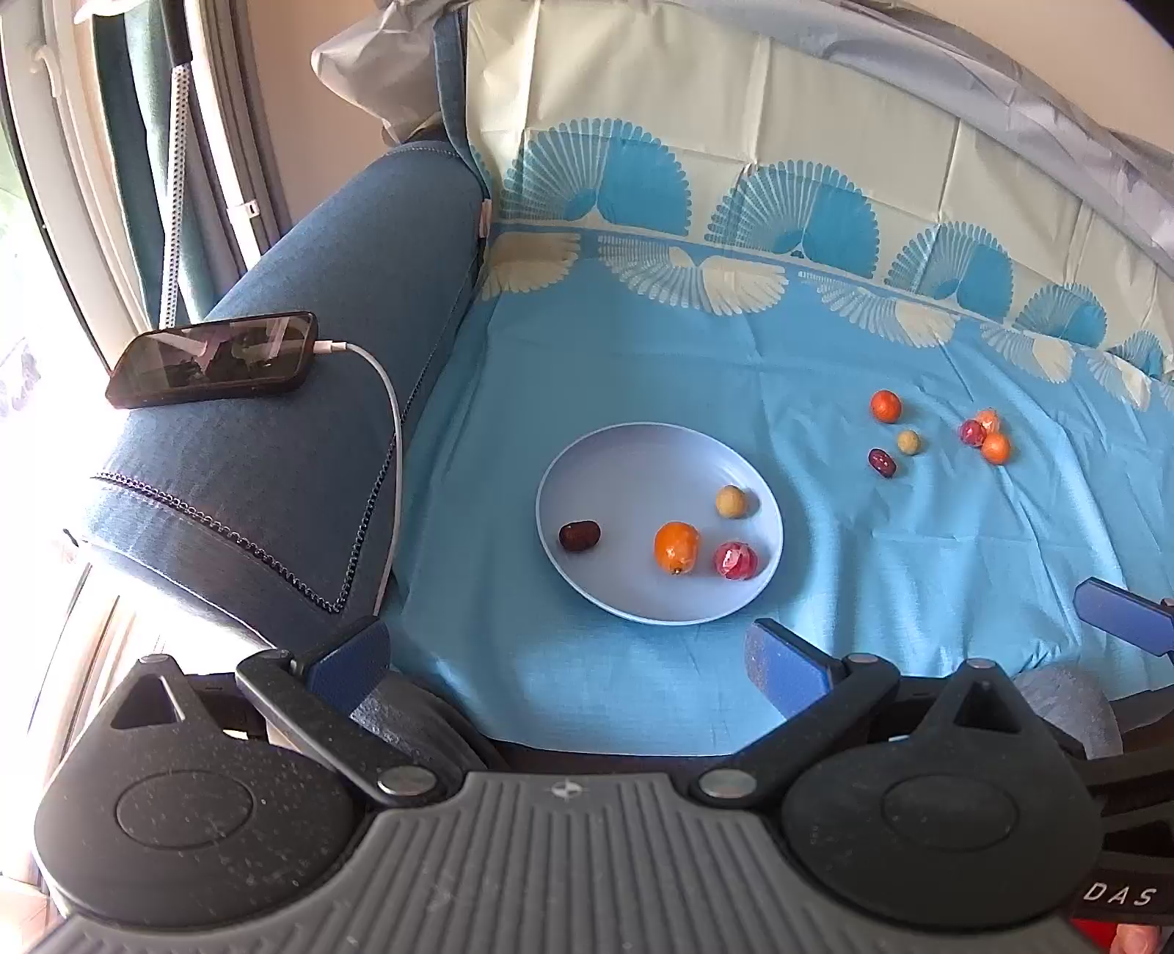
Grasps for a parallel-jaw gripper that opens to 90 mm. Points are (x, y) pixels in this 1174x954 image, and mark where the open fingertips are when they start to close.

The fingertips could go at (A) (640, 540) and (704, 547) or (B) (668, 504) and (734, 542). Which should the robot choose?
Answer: A

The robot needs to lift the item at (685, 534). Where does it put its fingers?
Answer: [[638, 545], [706, 567]]

